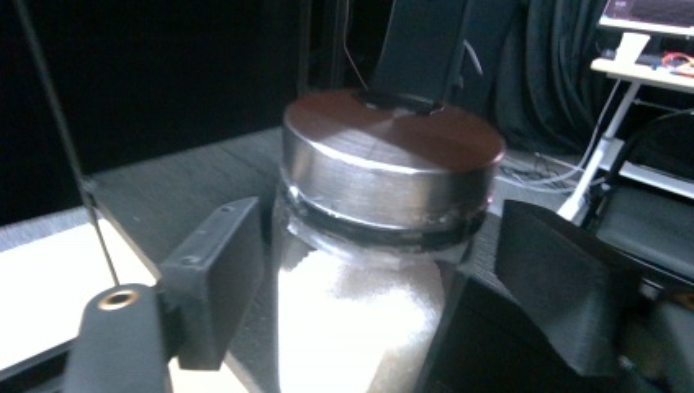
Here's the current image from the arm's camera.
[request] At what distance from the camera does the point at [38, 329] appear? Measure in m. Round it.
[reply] It's 0.35 metres away.
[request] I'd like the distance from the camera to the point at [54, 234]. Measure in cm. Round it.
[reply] I'd say 46 centimetres.
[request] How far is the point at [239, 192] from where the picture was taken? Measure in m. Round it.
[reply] 0.60 metres, roughly.
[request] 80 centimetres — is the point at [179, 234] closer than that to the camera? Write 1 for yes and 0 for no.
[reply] 1
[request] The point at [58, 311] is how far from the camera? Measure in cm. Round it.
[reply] It's about 37 centimetres away.
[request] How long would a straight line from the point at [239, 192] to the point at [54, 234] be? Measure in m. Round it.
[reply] Around 0.25 metres, point to point.
